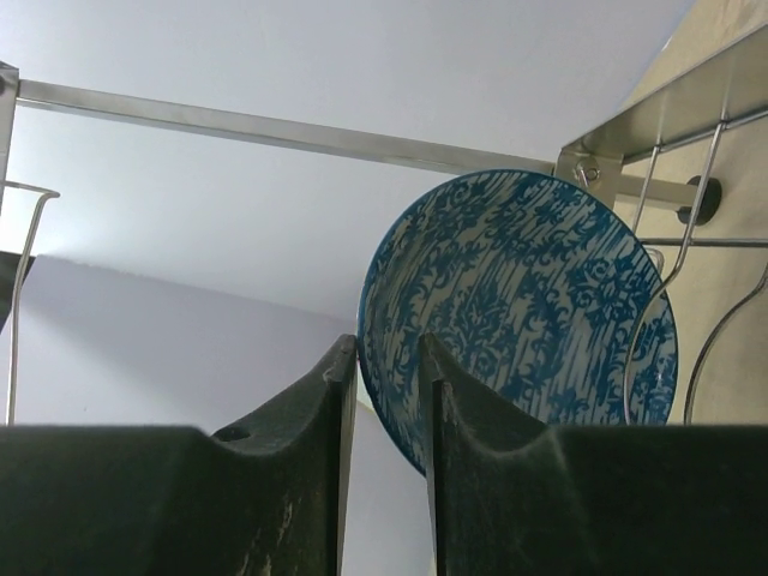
Is the closest approach of the TCP's axis to the dish rack at <718, 96> within 0.05 m?
(a) Yes
(b) No
b
How far apart are the fingertips and the blue-and-white patterned bowl at <508, 263>?
(a) 0.544 m
(b) 0.259 m
(c) 0.123 m
(d) 0.059 m
d
Need depth of the dish rack at <718, 96> from the camera.
(a) 0.551 m
(b) 1.122 m
(c) 0.133 m
(d) 0.271 m
c
